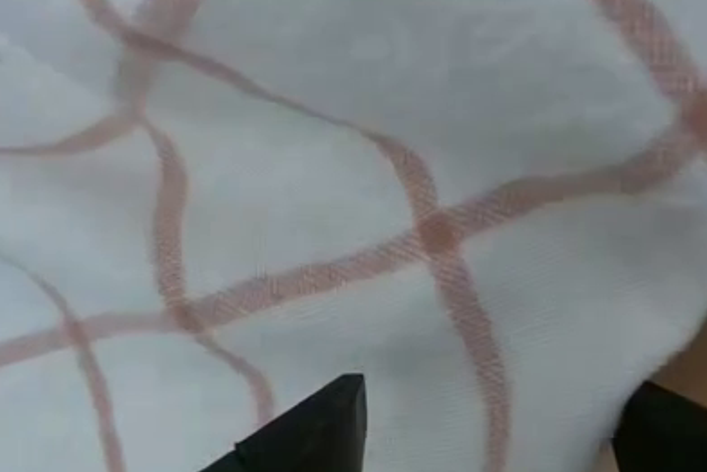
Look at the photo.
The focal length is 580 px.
[INFO] planar end effector move to the cloth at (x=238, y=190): left 2.3 inches, then up 1.3 inches
[INFO] the cloth forward distance from tips along the gripper's pointing direction: 1.7 inches
